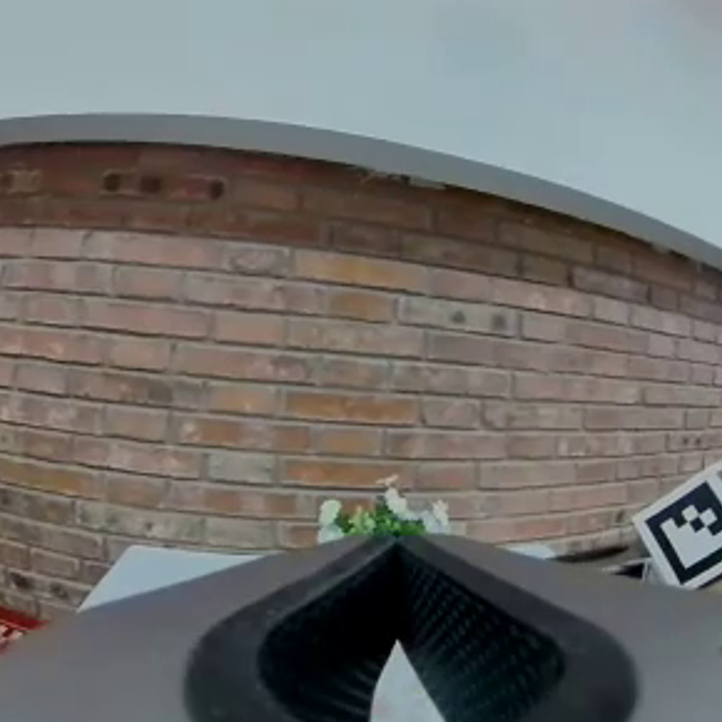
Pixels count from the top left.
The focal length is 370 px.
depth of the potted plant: 19.1 inches
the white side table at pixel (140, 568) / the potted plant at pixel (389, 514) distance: 16.0 inches
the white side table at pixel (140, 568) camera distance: 18.9 inches
